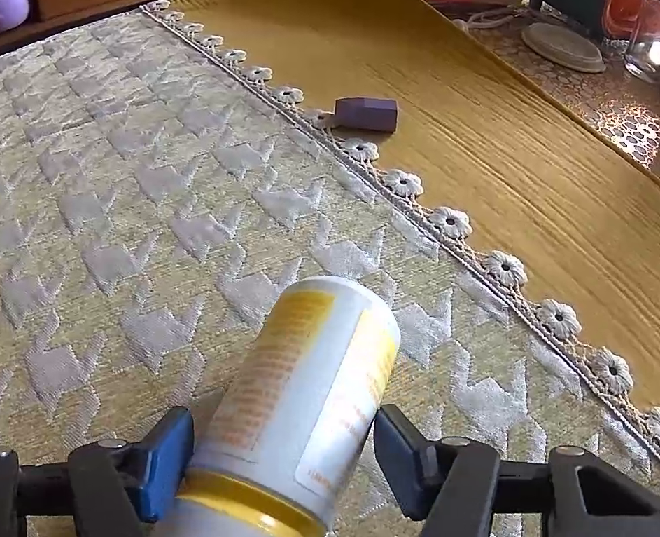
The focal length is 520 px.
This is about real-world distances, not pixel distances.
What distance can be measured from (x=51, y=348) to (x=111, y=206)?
0.084 meters

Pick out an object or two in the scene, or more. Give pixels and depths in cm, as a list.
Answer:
- patterned cloth (8, 216): 23.4 cm

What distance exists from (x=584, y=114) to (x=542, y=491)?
13.71 inches

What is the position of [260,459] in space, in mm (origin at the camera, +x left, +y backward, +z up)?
(15, -112, -43)

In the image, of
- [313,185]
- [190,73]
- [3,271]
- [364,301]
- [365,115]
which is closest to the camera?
[364,301]

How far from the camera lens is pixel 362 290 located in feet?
0.521

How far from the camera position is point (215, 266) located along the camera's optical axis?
22.3 cm

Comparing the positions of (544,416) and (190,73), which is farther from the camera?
(190,73)

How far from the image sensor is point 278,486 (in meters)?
0.110

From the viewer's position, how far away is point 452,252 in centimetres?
23.9

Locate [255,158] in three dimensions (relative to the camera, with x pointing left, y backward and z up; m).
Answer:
(0.039, -0.274, 0.059)

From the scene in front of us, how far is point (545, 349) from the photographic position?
0.207 metres

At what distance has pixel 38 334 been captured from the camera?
191 millimetres

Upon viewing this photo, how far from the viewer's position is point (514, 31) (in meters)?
0.445

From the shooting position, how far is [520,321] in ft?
0.708

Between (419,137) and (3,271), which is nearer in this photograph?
(3,271)

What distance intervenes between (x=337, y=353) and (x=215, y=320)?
0.268 ft

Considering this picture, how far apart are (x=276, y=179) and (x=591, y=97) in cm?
28.5
